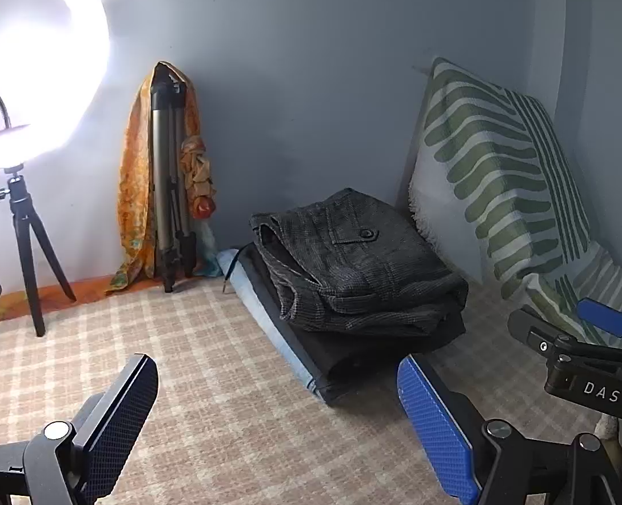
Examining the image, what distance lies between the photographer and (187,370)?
14.17 inches

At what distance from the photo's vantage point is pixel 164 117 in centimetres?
38.7

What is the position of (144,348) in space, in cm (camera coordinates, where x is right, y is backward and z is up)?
(-19.8, -37.7, -11.6)

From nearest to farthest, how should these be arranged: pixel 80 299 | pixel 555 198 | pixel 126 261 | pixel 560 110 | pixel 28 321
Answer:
pixel 28 321 → pixel 80 299 → pixel 126 261 → pixel 555 198 → pixel 560 110

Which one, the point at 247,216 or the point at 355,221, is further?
the point at 247,216

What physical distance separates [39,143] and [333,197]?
405mm

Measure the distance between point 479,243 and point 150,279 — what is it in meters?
0.618

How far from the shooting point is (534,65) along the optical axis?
853 millimetres

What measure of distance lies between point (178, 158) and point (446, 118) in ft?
1.769

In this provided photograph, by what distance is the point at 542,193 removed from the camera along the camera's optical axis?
722mm

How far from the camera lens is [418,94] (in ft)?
2.228

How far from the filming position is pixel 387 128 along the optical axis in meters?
0.680

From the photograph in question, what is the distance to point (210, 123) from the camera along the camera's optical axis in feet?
1.604

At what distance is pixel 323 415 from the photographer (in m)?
0.336

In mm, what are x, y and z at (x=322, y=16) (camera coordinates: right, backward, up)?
(29, -490, 393)

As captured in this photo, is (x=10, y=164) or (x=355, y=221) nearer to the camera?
(x=10, y=164)

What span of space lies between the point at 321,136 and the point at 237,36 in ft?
0.773

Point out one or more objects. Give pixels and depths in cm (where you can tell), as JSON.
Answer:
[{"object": "lit ring light", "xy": [11, 60]}, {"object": "beige checked bed cover", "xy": [228, 455], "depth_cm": 27.8}]
